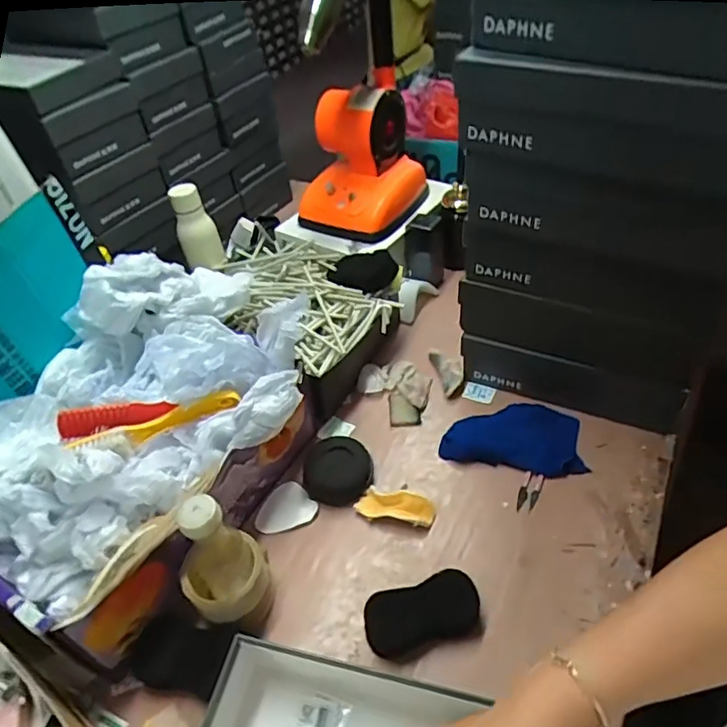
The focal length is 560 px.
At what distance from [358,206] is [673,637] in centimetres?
74.9

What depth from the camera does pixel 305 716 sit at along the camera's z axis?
1.838 feet

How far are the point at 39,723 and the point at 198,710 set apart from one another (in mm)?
154

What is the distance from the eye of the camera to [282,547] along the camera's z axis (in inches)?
27.22

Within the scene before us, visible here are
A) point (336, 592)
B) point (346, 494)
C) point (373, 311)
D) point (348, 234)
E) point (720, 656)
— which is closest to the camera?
point (720, 656)

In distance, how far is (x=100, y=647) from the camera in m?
0.576

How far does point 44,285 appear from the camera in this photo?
0.689m

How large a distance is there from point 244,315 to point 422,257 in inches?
13.76

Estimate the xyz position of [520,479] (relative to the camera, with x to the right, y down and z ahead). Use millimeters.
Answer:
(206, 153, 737)

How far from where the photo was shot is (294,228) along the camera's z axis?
996 millimetres

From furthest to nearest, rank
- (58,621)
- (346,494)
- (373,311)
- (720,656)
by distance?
(373,311), (346,494), (58,621), (720,656)

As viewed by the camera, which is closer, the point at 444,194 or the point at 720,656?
the point at 720,656

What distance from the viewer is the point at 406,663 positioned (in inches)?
23.67

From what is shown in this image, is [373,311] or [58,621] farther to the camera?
[373,311]

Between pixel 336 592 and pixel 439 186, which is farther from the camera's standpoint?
pixel 439 186

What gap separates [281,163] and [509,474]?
853 mm

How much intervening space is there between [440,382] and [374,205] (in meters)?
0.336

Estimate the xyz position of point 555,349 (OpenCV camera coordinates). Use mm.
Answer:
(258, -19, 757)

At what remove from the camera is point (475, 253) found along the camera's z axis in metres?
0.708

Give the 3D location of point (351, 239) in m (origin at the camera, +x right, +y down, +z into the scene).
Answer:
(-0.021, -0.210, 0.952)

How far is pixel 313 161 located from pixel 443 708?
3.340 ft

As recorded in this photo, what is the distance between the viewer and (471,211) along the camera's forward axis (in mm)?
653

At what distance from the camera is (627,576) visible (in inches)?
24.99
